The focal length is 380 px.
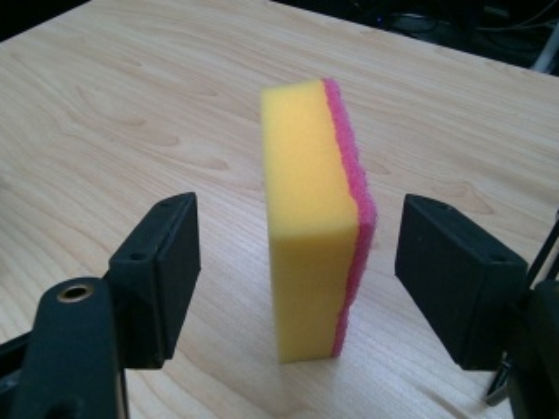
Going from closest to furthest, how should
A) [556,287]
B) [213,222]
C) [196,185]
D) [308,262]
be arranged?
[556,287], [308,262], [213,222], [196,185]

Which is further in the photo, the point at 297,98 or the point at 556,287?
the point at 297,98

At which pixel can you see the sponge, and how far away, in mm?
(310, 217), 102 mm

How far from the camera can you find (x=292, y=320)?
0.475 feet

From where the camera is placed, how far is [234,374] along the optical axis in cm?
18.2

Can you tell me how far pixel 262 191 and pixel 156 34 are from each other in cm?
26.2

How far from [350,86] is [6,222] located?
0.280 m

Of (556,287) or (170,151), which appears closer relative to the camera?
(556,287)

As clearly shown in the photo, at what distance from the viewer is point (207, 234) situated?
23.4 cm

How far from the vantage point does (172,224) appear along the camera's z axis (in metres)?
0.082

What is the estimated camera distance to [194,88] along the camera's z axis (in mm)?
336

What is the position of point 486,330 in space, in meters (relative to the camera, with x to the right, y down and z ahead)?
(0.041, 0.024, 0.077)

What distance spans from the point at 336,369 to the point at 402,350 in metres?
0.034

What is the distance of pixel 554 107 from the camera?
297 millimetres

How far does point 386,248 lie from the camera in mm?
222

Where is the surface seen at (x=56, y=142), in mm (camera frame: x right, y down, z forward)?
(-180, -54, 299)

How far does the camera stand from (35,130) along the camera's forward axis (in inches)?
12.25

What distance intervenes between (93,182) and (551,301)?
273 mm
